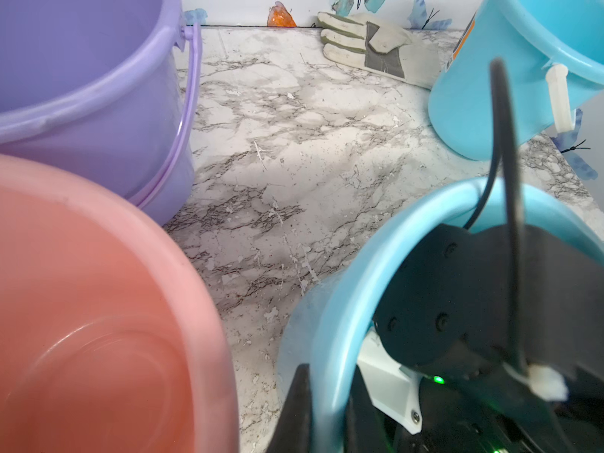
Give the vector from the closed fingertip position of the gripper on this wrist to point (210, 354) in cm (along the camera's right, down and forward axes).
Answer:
(-4.1, -0.8, 0.1)

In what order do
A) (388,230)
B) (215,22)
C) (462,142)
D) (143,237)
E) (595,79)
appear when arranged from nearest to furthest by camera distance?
(388,230)
(143,237)
(595,79)
(462,142)
(215,22)

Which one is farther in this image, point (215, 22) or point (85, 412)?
point (215, 22)

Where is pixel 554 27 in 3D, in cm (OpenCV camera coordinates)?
(36.9, -27.2, 34.6)

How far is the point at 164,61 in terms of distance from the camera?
0.16 metres

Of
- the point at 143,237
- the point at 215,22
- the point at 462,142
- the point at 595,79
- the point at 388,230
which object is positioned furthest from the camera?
the point at 215,22

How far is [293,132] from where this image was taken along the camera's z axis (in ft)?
1.23

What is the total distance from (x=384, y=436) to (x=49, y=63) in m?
0.35

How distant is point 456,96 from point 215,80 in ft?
1.16

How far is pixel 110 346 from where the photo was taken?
238mm

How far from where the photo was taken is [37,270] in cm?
15.4

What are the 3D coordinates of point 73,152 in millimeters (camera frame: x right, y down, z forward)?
(-120, -36, 145)

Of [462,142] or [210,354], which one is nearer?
[210,354]

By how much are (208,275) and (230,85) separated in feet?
0.87

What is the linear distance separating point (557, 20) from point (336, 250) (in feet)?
1.47

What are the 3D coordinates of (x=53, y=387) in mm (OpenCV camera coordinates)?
(-199, 122, 220)

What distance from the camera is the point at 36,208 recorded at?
0.12m

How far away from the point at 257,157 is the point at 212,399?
29.5 cm

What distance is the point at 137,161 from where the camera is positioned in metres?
0.18

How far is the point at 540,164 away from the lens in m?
0.45

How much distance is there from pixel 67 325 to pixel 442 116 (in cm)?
51.1

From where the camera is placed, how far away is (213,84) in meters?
0.38

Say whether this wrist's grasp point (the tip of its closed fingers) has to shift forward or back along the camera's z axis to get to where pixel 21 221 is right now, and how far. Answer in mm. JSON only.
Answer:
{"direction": "forward", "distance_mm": 31}

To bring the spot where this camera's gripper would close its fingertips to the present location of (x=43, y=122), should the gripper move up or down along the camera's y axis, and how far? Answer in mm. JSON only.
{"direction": "up", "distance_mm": 95}

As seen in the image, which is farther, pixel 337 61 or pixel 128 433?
pixel 337 61

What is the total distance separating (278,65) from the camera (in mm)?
422

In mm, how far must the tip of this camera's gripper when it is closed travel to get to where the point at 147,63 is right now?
172
